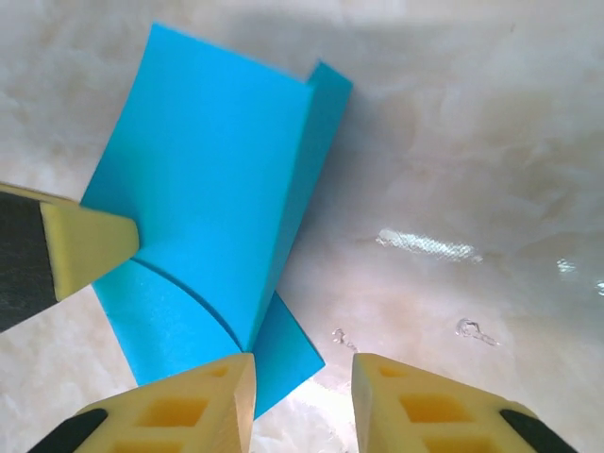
Check whether the distance from the camera to point x=471, y=336 exceeds 30 centimetres. True or false? Answer: False.
Check whether the distance from the camera to point x=472, y=46 exceeds 30 centimetres. True or false? Answer: False.
Check whether the distance from the camera to point x=304, y=32 exceeds 9 centimetres. True or false? Answer: True.
Check whether the distance from the camera to point x=167, y=23 exceeds 40 centimetres. True or false? Answer: False.
